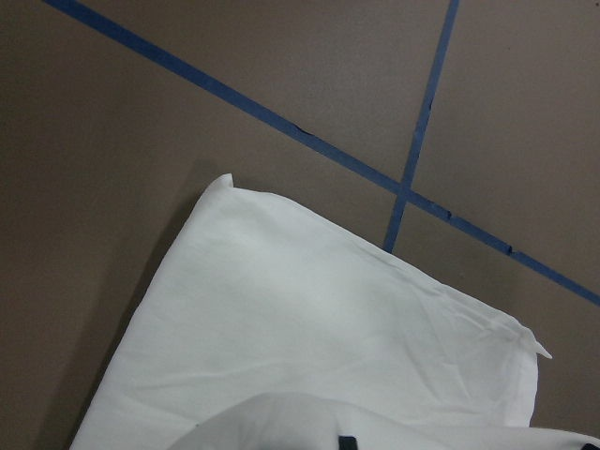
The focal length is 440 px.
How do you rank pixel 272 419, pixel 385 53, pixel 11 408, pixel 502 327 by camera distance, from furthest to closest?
pixel 502 327 → pixel 385 53 → pixel 11 408 → pixel 272 419

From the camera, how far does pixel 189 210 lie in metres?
0.27

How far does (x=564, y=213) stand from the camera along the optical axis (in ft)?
1.41

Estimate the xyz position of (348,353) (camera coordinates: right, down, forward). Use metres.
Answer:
(0.034, 0.089, 0.306)

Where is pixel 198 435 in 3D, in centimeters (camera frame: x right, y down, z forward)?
(-5.8, 11.9, 24.9)

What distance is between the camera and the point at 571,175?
438 mm

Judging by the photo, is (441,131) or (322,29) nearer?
(322,29)

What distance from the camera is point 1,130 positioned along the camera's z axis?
229 mm

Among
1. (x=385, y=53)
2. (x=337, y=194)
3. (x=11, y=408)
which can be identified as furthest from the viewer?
(x=385, y=53)

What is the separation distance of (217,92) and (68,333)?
6.60 inches

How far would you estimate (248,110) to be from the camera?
11.41 inches

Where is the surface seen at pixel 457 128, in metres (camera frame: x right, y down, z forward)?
(0.134, -0.085, 0.373)

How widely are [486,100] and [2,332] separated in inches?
15.68

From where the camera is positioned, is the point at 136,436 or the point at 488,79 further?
the point at 488,79

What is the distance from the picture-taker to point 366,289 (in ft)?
1.04

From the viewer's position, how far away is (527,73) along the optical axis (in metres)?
0.42

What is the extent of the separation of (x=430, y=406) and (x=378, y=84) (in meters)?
0.25

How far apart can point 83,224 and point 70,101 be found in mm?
70

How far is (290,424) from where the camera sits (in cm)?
18.0

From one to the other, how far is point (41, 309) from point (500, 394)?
13.64 inches

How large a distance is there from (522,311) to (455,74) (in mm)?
218

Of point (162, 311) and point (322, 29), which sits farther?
point (322, 29)

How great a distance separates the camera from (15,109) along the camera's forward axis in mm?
232
